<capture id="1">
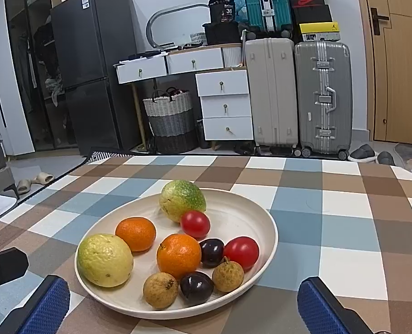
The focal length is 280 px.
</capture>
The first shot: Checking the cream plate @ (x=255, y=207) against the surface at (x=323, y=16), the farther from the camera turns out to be the surface at (x=323, y=16).
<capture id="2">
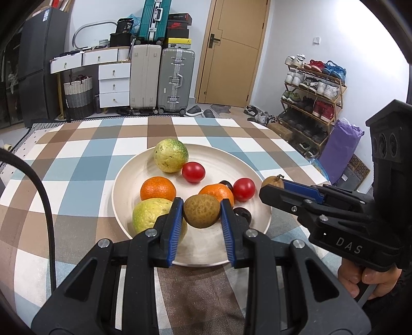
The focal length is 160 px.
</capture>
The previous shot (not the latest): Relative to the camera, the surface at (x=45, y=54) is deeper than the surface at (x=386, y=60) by 0.51 meters.
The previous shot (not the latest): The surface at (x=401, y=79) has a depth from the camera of 1.68 meters.
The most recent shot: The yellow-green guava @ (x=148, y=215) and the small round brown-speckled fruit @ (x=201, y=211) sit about 0.05 meters from each other.
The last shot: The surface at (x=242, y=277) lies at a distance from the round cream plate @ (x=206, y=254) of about 0.05 meters.
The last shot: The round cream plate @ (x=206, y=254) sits 0.14 meters from the camera.
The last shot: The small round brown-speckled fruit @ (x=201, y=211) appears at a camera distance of 0.11 meters.
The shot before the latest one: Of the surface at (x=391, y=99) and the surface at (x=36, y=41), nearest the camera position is the surface at (x=391, y=99).
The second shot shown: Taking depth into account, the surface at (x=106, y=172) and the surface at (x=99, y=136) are 0.13 meters apart.
